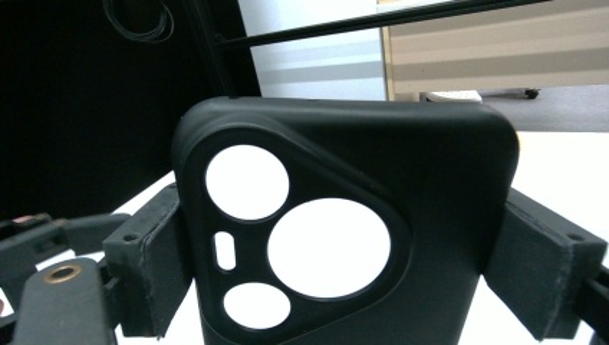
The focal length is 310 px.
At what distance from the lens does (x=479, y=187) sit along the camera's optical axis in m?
0.072

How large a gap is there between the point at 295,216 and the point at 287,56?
1.691 m

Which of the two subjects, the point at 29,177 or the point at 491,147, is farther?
the point at 29,177

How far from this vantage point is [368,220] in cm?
7.4

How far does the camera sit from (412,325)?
0.084m

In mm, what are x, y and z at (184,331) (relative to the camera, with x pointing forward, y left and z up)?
(262, 101, -134)

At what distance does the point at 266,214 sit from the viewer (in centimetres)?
7.4

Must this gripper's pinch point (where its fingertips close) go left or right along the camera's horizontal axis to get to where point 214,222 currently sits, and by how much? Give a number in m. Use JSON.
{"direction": "left", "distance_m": 0.030}

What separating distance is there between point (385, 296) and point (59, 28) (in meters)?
1.482

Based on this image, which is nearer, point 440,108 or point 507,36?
point 440,108

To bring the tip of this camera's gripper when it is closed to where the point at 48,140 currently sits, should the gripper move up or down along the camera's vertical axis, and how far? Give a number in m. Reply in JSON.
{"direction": "up", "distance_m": 0.122}

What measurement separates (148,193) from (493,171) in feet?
1.682

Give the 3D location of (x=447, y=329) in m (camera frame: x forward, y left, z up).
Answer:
(0.084, -0.039, -0.043)

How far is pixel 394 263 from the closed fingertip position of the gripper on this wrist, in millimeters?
42

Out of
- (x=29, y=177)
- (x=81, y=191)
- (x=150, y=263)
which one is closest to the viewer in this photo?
(x=150, y=263)

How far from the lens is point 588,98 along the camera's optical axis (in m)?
1.715

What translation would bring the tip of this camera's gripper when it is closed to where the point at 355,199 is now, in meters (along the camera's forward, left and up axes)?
(-0.041, -0.003, 0.000)

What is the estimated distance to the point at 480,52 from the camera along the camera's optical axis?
1242mm

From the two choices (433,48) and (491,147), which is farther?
(433,48)

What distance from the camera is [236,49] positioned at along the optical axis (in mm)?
1428

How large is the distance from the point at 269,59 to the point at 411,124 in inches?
69.31

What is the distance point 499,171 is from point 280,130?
0.051 metres

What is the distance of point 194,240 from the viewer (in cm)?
7.6

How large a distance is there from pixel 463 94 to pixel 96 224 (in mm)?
1976

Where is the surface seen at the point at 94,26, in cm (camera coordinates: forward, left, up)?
(120.4, 81.5, 56.6)

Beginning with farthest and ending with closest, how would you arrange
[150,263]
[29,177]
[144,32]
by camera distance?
[144,32]
[29,177]
[150,263]

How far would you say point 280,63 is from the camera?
1685 millimetres
